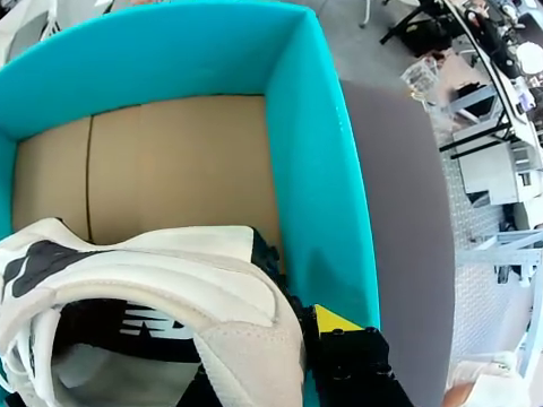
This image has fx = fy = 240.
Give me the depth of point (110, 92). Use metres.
Around 0.186 m.
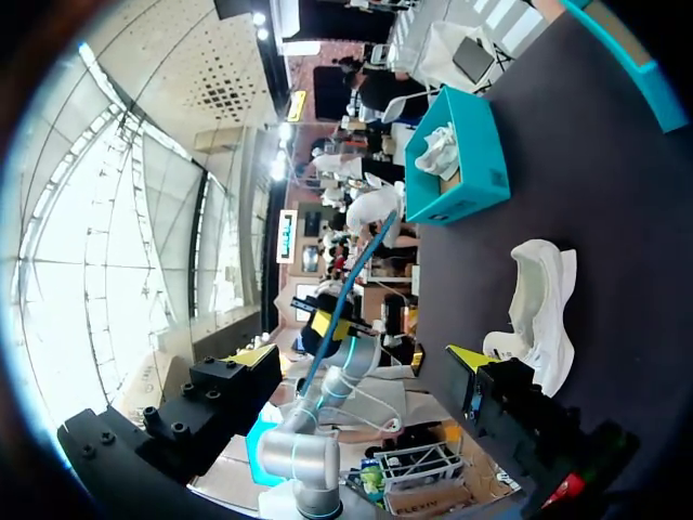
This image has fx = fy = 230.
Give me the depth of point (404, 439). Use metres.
Around 1.988 m.
